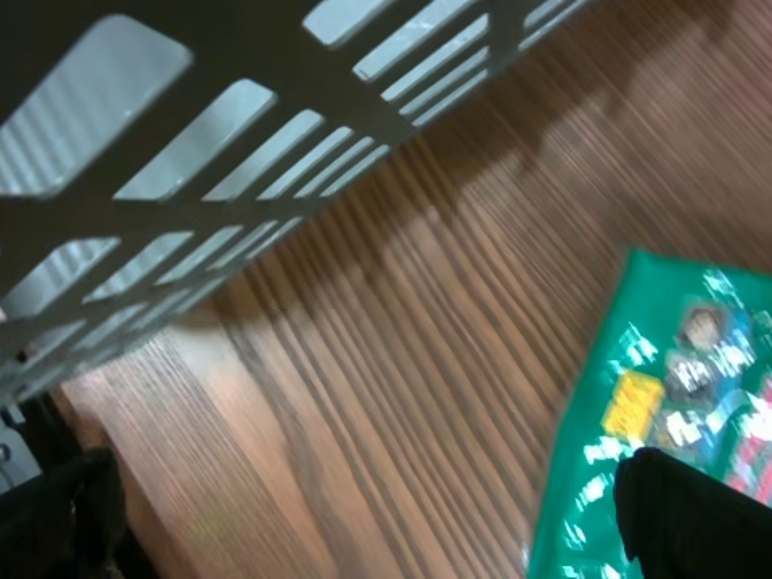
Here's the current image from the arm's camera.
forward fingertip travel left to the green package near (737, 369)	6.3 cm
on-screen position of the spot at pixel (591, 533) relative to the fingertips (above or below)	below
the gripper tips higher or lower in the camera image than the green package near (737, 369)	lower
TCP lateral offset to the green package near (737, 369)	11.3 cm to the right
